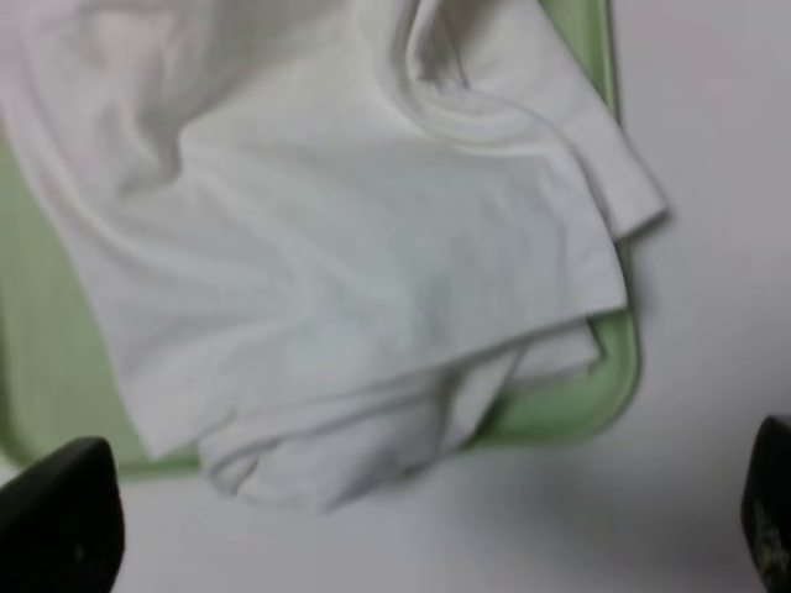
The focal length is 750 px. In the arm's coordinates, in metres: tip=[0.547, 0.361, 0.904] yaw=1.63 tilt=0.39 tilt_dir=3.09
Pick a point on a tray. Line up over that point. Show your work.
Tray: pixel (581, 408)
Where the gripper would land: (396, 388)
Offset right in the picture ≈ 0.073 m
Offset up in the picture ≈ -0.014 m
Picture right, in the arm's axes = (cos(yaw), sin(yaw)) = (cos(1.63), sin(1.63)) = (-0.059, 0.998)
Picture up, in the arm's axes = (-sin(yaw), cos(yaw)) = (-0.998, -0.059)
Move = offset right × picture right + offset up × picture up = 0.073 × (-0.059, 0.998) + (-0.014) × (-0.998, -0.059) = (0.010, 0.074) m
New position = tip + move = (0.547, 0.361) + (0.010, 0.074) = (0.557, 0.435) m
Length of the move = √(0.010² + 0.074²) = 0.075 m
Lined up already (within 0.02 m)? 0.075 ≥ 0.02, so no
